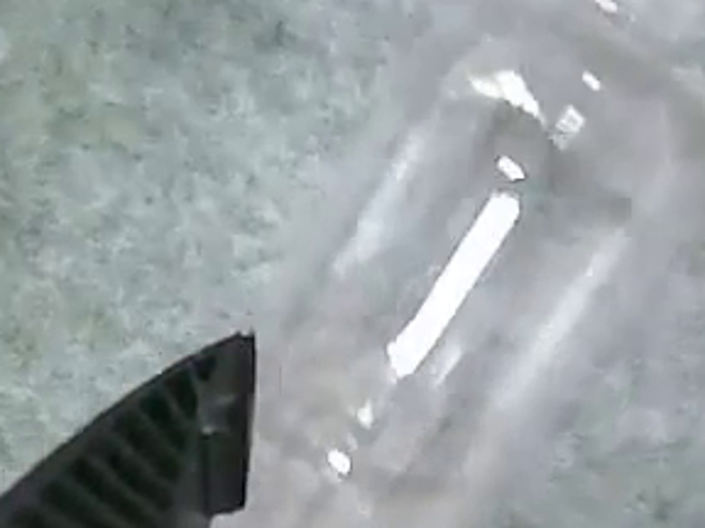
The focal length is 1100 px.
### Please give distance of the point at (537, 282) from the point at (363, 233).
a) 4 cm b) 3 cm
b

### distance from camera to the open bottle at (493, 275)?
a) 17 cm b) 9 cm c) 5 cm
a

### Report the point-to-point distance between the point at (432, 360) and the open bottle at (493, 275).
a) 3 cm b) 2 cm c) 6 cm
b

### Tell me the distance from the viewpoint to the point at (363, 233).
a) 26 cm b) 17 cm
b

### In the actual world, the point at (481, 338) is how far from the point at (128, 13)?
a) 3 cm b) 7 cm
b

